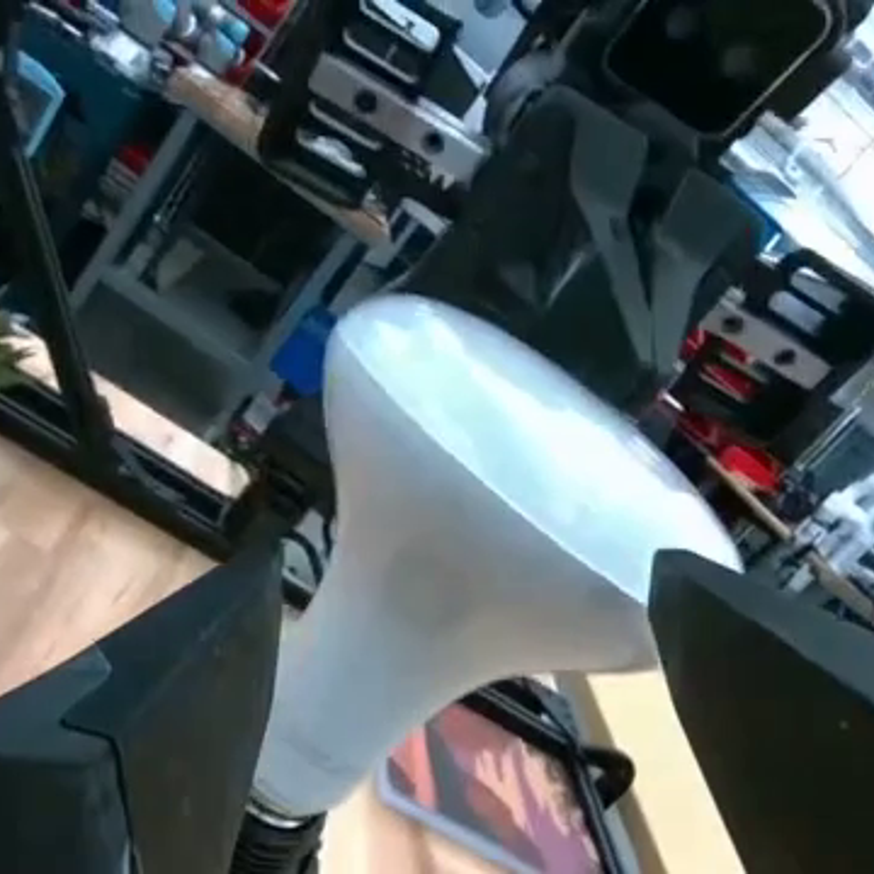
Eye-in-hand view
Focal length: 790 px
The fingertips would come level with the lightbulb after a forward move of 1.1 centimetres.
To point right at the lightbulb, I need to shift 0.8 centimetres right and 0.6 centimetres up.
